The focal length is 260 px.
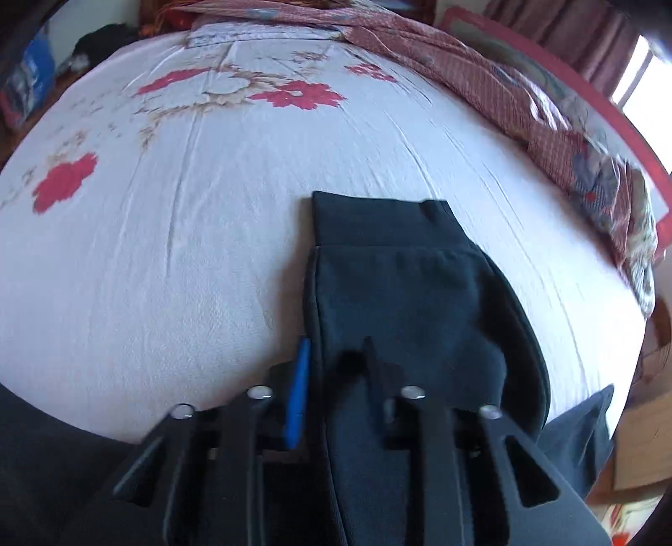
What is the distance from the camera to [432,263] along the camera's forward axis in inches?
6.00

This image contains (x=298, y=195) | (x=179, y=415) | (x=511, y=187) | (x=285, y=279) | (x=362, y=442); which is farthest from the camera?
(x=511, y=187)

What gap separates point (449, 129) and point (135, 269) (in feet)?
1.31

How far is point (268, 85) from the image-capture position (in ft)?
0.85

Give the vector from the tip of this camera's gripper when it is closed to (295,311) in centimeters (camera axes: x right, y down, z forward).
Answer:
(-2.3, -2.1, 0.7)

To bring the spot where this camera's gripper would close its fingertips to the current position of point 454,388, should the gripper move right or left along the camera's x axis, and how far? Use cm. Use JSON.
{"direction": "right", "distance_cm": 6.2}

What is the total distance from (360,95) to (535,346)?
352 mm

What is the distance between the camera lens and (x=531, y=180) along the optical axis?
0.31 metres

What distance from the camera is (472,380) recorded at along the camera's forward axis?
0.12 metres

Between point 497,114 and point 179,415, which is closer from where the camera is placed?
point 179,415

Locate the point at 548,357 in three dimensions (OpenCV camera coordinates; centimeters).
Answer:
(18.5, 6.6, 16.4)

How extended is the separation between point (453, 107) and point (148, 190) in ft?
1.60

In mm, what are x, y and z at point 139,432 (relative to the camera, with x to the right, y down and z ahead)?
(-97, 75, 85)

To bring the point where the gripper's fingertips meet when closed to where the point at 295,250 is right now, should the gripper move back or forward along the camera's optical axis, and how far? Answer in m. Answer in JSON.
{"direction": "forward", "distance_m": 0.024}

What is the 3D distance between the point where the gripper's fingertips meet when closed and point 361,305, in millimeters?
28

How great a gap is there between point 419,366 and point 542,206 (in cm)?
33.8

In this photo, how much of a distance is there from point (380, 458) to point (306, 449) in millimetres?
35

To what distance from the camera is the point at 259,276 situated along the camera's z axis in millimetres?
140

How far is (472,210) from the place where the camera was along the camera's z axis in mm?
218

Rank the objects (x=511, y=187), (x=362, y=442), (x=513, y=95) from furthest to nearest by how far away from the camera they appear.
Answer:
(x=513, y=95) → (x=511, y=187) → (x=362, y=442)

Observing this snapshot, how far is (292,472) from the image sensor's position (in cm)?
9.5

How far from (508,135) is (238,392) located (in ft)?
1.94

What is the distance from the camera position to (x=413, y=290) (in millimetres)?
142

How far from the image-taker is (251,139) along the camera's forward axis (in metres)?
0.20

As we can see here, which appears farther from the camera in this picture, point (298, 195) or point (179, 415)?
point (298, 195)

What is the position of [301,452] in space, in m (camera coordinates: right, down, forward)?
(-0.016, 0.080, 0.102)
